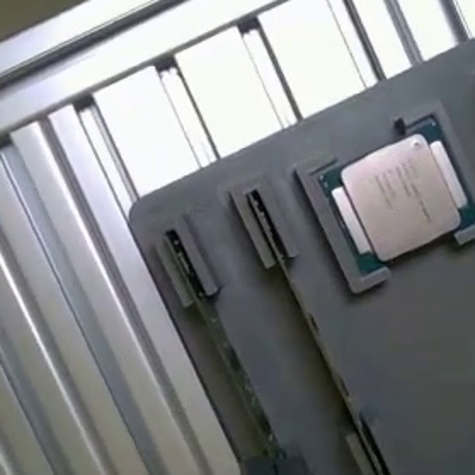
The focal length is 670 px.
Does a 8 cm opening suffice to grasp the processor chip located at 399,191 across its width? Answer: Yes.
